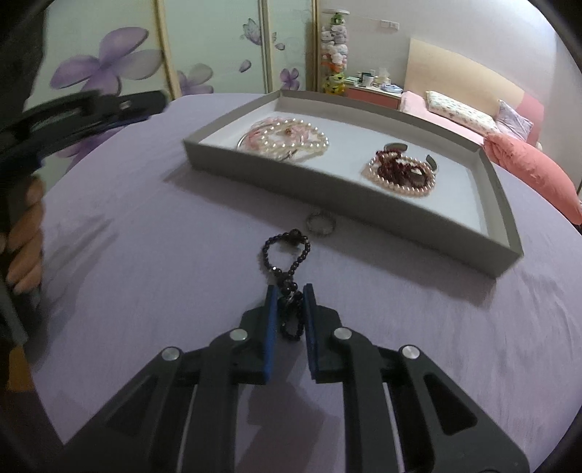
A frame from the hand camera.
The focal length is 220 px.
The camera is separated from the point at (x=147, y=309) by 12.3 cm.
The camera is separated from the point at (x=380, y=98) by 144.6 cm.
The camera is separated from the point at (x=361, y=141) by 24.7 cm.
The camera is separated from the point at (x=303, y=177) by 15.8 cm.
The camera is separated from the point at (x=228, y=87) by 103.8 cm.
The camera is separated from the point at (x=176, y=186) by 20.4 cm.
